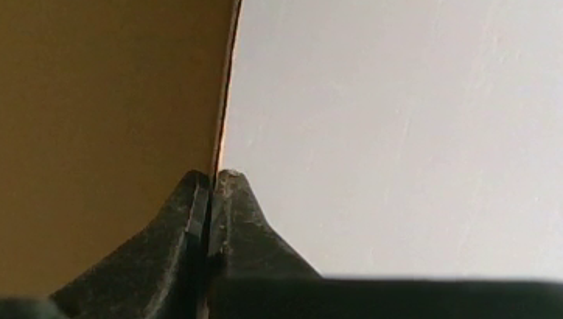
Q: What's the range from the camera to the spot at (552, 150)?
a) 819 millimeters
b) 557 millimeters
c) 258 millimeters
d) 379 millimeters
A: b
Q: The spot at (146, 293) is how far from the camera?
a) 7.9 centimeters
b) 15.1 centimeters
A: a
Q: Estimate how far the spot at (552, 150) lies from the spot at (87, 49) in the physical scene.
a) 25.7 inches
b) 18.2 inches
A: b
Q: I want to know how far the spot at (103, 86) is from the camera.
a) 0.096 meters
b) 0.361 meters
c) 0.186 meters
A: c
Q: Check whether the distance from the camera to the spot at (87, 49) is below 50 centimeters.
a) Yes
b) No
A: a
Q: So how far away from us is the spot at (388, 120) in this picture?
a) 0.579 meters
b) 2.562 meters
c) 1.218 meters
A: a
